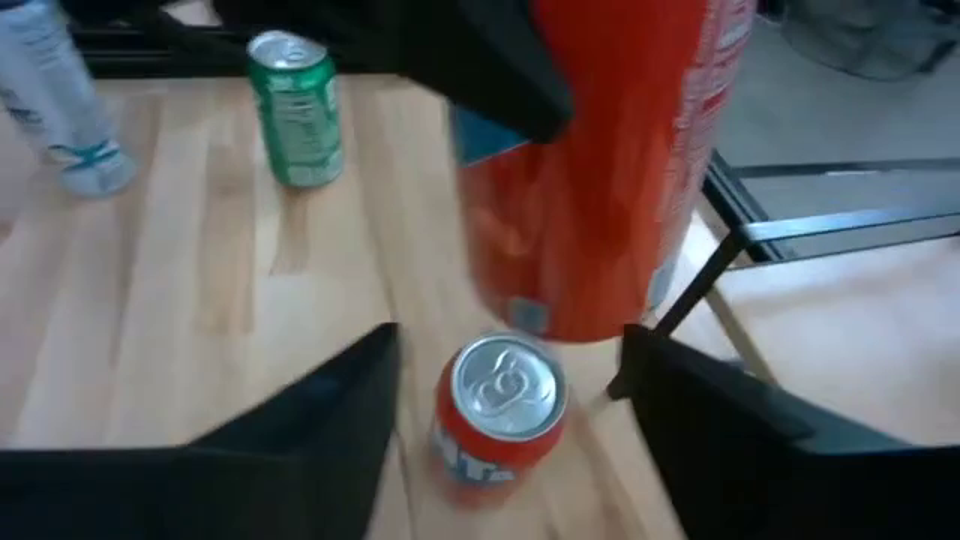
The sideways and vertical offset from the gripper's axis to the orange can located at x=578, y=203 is 0.011 meters to the right and 0.032 meters up.
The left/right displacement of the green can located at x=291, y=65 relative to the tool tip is 0.149 meters to the left.
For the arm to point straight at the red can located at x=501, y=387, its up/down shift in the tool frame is 0.076 meters down.
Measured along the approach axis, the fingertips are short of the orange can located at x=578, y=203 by 0.006 meters.
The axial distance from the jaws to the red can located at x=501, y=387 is 0.096 meters.
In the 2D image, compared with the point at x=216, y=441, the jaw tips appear higher.
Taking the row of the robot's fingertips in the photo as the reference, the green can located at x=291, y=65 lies above it.
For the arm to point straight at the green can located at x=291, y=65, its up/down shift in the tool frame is 0.068 meters up.
